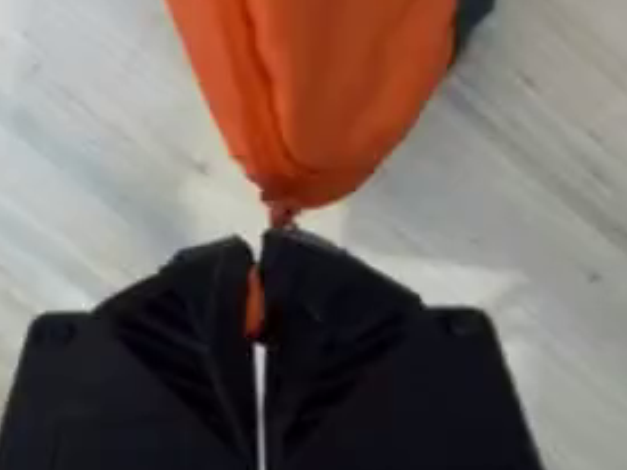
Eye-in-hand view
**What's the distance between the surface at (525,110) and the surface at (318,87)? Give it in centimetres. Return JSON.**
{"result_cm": 8.4}

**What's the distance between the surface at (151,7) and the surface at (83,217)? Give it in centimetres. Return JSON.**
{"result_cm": 9.3}

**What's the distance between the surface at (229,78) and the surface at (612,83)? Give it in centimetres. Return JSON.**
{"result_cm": 11.4}

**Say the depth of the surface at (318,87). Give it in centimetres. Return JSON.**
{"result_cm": 18.5}

